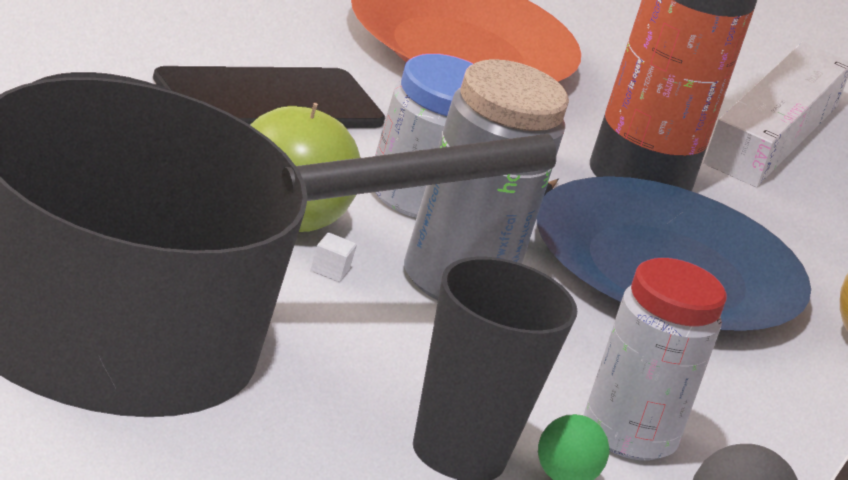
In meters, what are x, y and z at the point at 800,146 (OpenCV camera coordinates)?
(0.280, -0.070, 2.535)

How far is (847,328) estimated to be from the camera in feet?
7.447

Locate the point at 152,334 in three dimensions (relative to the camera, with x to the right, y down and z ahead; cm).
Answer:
(-15.5, 5.4, 195.0)

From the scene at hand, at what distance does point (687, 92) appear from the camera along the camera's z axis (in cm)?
234.9

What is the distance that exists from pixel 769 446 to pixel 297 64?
0.495m

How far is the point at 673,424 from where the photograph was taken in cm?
207.2

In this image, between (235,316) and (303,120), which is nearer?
(235,316)

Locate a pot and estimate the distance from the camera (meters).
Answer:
(170, 194), 2.118 meters

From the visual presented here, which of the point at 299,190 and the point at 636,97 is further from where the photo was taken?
the point at 636,97

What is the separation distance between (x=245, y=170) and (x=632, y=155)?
0.387 m

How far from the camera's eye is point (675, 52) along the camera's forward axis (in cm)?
233.6

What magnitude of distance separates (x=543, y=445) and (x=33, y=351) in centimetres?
30.7

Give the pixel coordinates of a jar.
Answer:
(487,201)

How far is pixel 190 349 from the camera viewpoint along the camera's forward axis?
1967mm

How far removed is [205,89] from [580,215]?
272 millimetres

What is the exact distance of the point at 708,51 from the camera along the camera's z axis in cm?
233.5

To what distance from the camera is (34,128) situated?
207.2 centimetres

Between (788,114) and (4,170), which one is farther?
(788,114)

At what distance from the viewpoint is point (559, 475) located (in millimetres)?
2021
